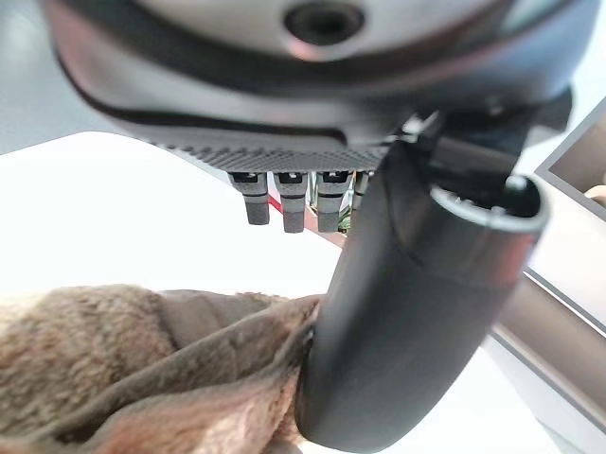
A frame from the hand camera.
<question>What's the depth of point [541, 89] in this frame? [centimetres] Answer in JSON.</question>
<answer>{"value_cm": 4.5}</answer>
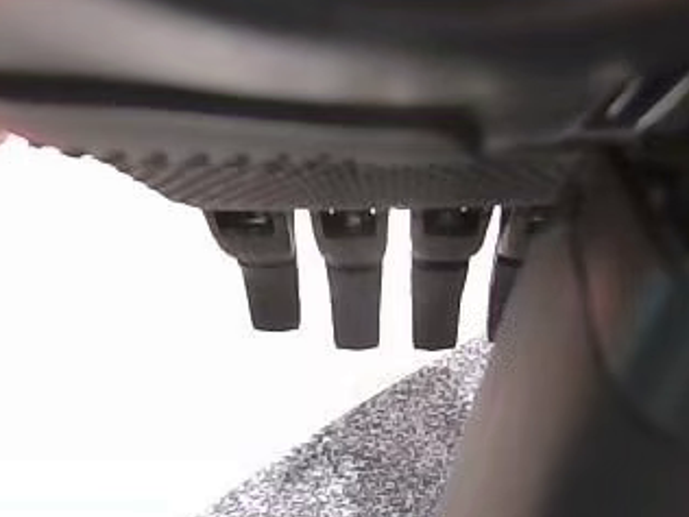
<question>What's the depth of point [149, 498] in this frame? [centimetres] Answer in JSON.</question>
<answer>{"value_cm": 47.8}</answer>
